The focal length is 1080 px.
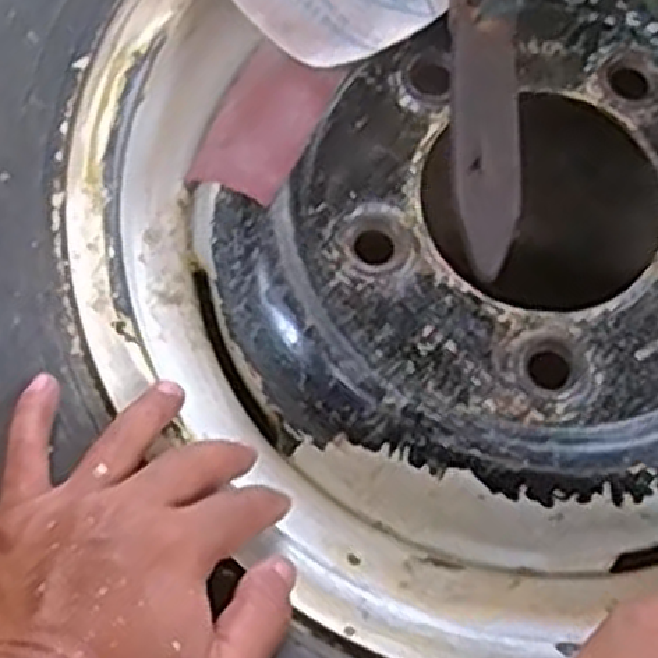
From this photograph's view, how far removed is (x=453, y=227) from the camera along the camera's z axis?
510 mm

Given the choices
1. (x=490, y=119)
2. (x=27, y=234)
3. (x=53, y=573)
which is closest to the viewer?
(x=53, y=573)

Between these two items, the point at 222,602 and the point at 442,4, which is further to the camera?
the point at 442,4

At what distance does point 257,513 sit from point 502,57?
9.79 inches

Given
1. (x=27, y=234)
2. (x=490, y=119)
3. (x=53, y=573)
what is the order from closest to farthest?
(x=53, y=573), (x=27, y=234), (x=490, y=119)

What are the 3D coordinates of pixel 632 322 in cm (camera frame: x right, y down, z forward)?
(13.7, -0.4, 50.5)

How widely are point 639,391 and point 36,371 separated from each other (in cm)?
26.5

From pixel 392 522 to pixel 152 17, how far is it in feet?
0.883

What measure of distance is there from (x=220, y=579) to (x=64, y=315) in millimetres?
136

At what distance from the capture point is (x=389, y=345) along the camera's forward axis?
49.7 centimetres

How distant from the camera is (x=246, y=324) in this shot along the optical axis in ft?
1.635

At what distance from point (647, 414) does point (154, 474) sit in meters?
0.222

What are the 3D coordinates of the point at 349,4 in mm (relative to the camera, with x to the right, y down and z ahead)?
(10, -162, 530)

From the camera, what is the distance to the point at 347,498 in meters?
0.502

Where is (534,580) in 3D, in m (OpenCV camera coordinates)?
(0.089, 0.110, 0.493)

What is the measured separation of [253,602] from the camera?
39.9cm

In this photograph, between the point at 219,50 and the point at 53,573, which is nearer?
the point at 53,573

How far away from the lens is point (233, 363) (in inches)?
20.10

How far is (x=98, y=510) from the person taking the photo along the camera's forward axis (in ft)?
1.278

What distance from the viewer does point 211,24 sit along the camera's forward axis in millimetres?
550

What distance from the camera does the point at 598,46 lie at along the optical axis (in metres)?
0.550

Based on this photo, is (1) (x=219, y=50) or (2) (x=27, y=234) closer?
(2) (x=27, y=234)

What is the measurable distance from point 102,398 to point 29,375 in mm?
33
